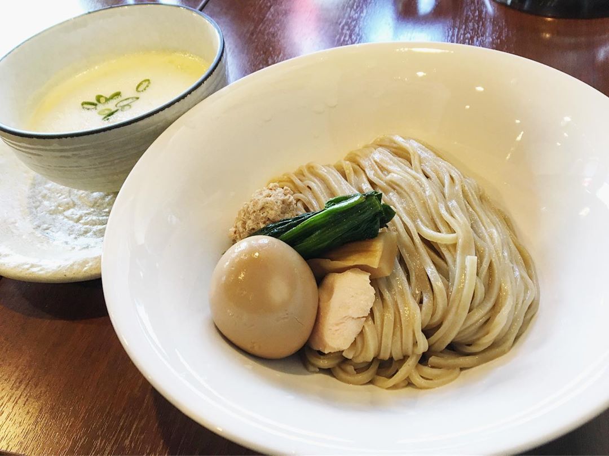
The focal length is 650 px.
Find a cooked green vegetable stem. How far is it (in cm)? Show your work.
Location: (332, 224)
Edge pixels: (252, 235), (391, 208)
Size in pixels = √((391 - 252)² + (235 - 208)²) = 142 px
Actual size ≈ 5.8 cm
Depth = focal length · actual size / size in pixels = 650 · 5.8 / 142 = 26.5 cm
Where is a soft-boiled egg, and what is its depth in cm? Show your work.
Location: (264, 297)
Edge pixels: (245, 239), (283, 356)
Size in pixels = √((283 - 245)² + (356 - 239)²) = 123 px
Actual size ≈ 4.8 cm
Depth = focal length · actual size / size in pixels = 650 · 4.8 / 123 = 25.4 cm
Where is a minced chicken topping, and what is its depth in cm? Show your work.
Location: (264, 211)
Edge pixels: (228, 234), (292, 191)
Size in pixels = √((292 - 228)² + (234 - 191)²) = 77 px
Actual size ≈ 3.4 cm
Depth = focal length · actual size / size in pixels = 650 · 3.4 / 77 = 28.7 cm
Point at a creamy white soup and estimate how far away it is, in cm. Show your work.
Location: (114, 90)
Edge pixels: (30, 118), (206, 62)
Size in pixels = √((206 - 30)² + (118 - 62)²) = 185 px
Actual size ≈ 9.7 cm
Depth = focal length · actual size / size in pixels = 650 · 9.7 / 185 = 34.1 cm
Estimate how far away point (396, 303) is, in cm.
27.1
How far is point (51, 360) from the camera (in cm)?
27.6
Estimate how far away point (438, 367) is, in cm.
27.0
